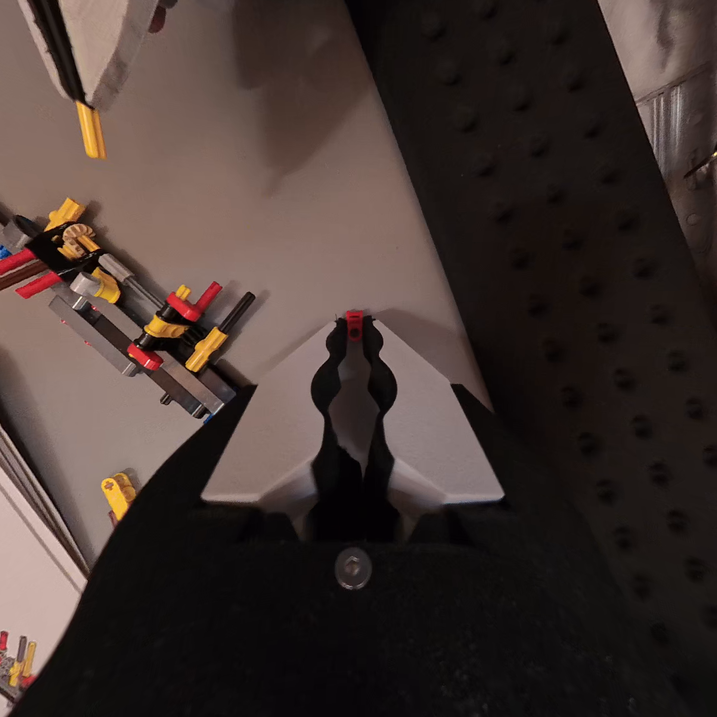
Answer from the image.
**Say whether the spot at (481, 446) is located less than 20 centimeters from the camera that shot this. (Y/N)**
Y.

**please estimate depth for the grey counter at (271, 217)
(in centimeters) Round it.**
Around 15 centimeters.

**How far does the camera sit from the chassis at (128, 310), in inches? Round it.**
Around 6 inches.

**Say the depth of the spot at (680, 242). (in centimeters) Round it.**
Around 13 centimeters.

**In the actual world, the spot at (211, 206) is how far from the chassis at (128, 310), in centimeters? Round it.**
Around 7 centimeters.

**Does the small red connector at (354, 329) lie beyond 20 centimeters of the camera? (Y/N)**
N.

